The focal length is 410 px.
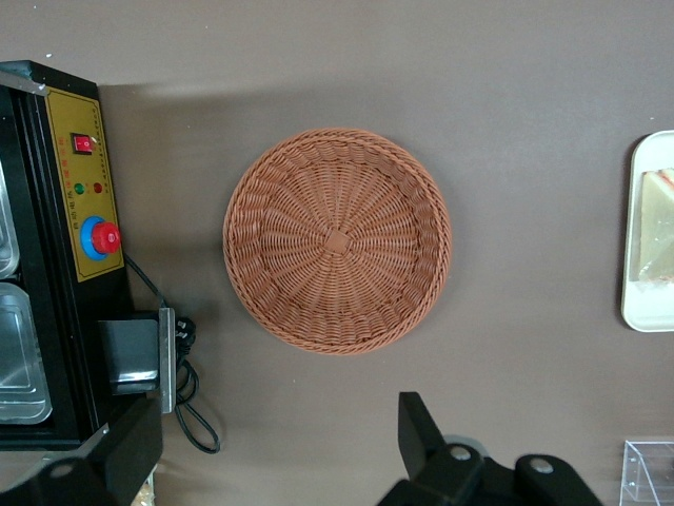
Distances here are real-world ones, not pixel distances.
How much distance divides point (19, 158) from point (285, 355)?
40.4cm

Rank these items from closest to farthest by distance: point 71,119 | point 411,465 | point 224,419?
point 411,465, point 71,119, point 224,419

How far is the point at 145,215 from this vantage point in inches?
23.23

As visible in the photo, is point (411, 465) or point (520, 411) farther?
point (520, 411)

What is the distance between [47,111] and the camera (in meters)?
0.446

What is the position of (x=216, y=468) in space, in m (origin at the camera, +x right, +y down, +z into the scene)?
(-0.202, 0.342, 0.662)

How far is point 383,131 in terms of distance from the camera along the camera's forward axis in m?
0.541

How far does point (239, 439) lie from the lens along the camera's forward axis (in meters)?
0.648

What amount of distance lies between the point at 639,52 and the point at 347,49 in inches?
14.12

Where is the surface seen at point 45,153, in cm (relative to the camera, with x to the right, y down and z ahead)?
(-32.0, -11.4, 44.2)

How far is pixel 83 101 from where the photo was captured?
51.5 cm

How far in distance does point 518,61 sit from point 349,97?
21.7 cm

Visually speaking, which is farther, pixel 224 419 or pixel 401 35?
pixel 224 419

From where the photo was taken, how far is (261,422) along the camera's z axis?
0.639 meters

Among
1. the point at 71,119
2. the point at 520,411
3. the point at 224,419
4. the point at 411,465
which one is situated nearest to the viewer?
the point at 411,465

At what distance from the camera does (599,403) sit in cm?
58.7

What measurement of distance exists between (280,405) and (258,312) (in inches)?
6.94

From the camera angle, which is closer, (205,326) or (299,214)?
(299,214)

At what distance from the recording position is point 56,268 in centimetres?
46.4

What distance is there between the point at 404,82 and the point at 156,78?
0.335 meters

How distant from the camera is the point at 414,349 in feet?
1.952

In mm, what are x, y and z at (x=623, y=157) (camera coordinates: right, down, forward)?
(365, -130, 522)

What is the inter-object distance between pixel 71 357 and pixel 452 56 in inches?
23.53
